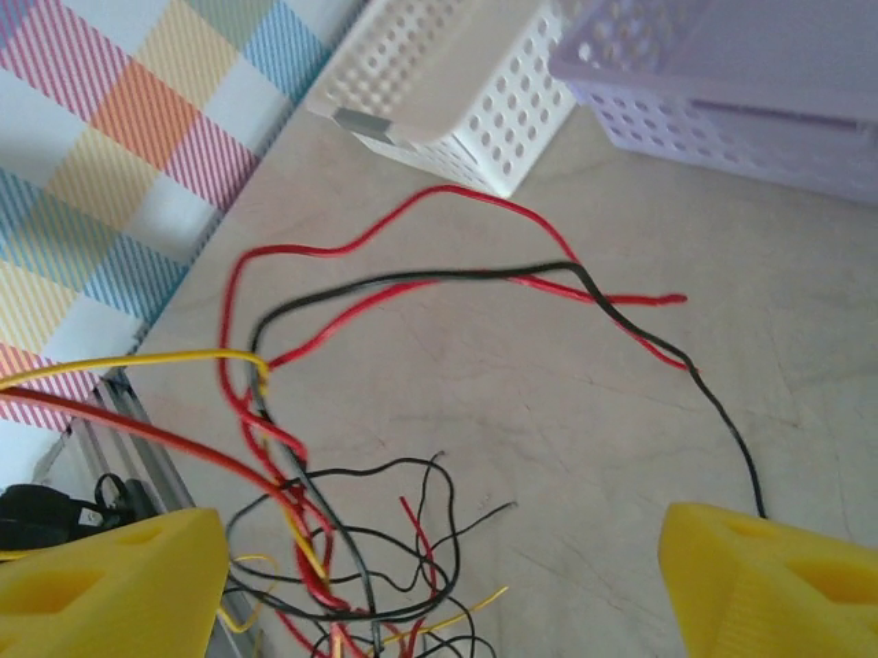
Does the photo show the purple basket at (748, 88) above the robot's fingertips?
yes
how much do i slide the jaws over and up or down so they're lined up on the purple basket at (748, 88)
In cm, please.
12.9 right, 6.5 up
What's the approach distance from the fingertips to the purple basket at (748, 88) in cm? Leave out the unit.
17.6
